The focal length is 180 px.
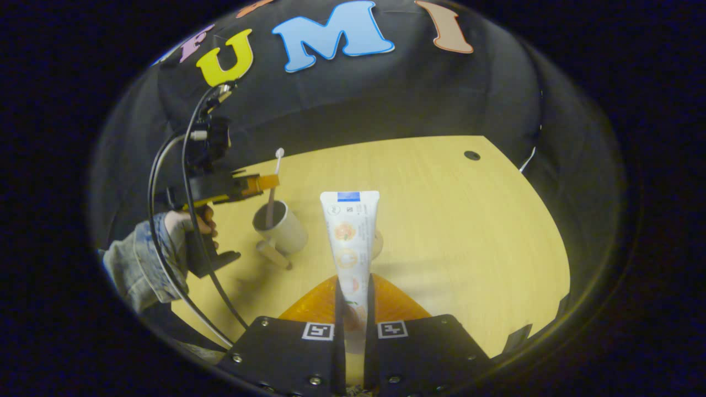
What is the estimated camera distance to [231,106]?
0.49 meters

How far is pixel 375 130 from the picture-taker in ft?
1.89

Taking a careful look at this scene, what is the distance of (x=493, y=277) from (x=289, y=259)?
1.343 ft

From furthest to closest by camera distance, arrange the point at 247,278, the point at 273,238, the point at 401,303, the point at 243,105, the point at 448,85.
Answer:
the point at 243,105, the point at 448,85, the point at 247,278, the point at 273,238, the point at 401,303

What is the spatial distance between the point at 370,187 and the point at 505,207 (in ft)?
1.16

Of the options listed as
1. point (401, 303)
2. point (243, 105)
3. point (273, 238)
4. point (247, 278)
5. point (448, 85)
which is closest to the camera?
point (401, 303)

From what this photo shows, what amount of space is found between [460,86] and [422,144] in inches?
11.66

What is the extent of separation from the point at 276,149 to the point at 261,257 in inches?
20.15

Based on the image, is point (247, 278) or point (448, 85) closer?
point (247, 278)

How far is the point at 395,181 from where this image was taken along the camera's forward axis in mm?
448

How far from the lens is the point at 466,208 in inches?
13.27

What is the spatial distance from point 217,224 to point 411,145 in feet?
2.46

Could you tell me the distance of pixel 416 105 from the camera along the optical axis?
472 mm

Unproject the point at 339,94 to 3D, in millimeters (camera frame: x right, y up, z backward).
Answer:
(-47, 399, -473)

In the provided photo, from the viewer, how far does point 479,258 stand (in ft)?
0.83

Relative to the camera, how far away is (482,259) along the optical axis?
250 mm

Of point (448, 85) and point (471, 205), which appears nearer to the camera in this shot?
point (471, 205)

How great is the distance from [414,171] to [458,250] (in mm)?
271

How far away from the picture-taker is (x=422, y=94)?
1.434 ft

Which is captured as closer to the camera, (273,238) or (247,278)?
(273,238)

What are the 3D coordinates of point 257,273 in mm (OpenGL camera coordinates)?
(-218, -179, -328)

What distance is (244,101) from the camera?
48.4 cm

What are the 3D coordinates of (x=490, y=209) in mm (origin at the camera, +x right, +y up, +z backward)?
(309, -17, -315)
